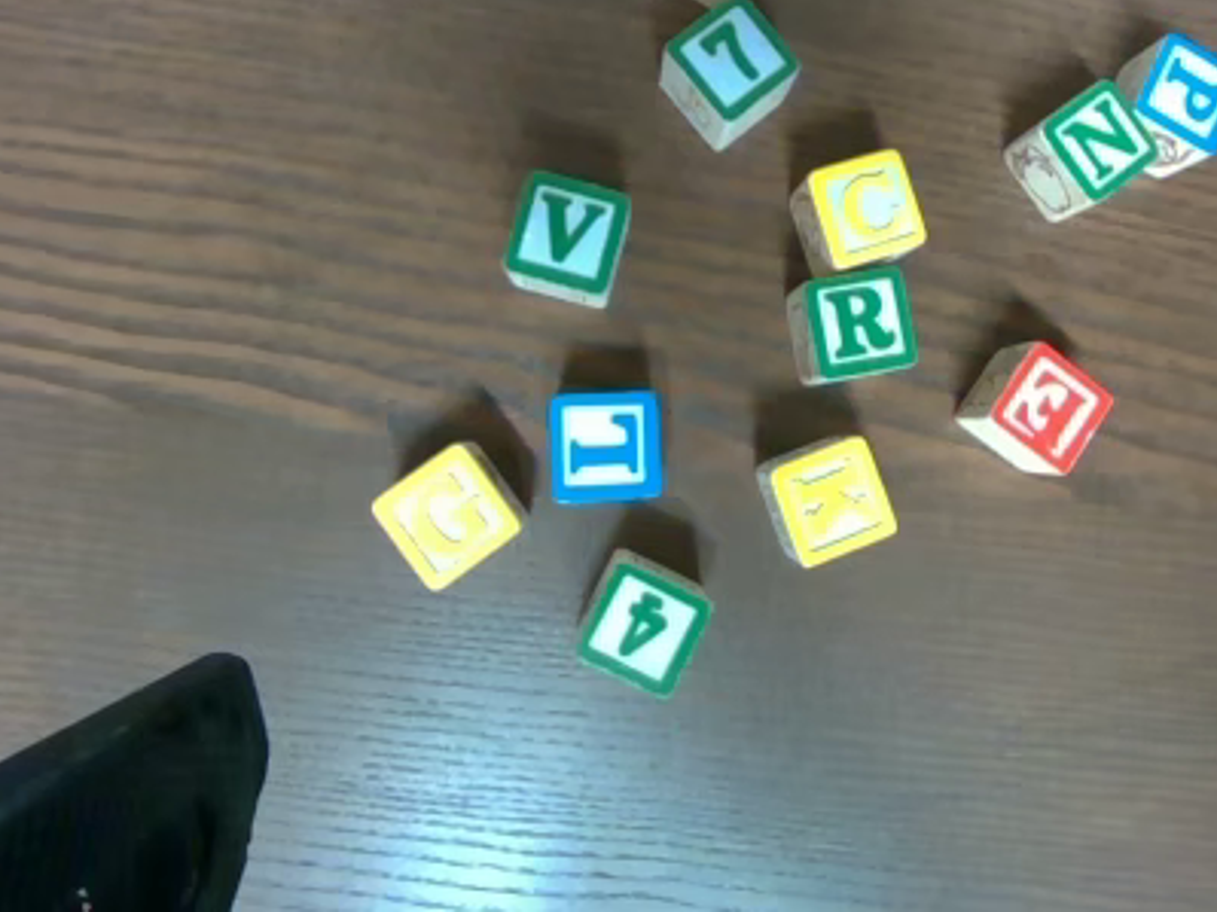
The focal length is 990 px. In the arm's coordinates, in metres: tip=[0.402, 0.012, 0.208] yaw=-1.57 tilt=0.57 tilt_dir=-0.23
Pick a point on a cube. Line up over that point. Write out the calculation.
Cube: pixel (446, 513)
Spot straight below the gripper: (637, 549)
Gap right in the picture ≈ -0.052 m
Gap up in the picture ≈ 0.010 m
Picture right, in the arm's axes = (cos(yaw), sin(yaw)) = (cos(-1.57), sin(-1.57)) = (0.001, -1.000)
Picture up, in the arm's axes = (-sin(yaw), cos(yaw)) = (1.000, 0.001)
Move = gap right * picture right + gap up * picture up = -0.052 * (0.001, -1.000) + 0.010 * (1.000, 0.001) = (0.010, 0.052) m
Goal = tip + move = (0.402, 0.012) + (0.010, 0.052) = (0.412, 0.064) m
Distance to move = sqrt(0.010^2 + 0.052^2) = 0.053 m
Already lined up (within 0.02 m)? 0.053 >= 0.02, so no
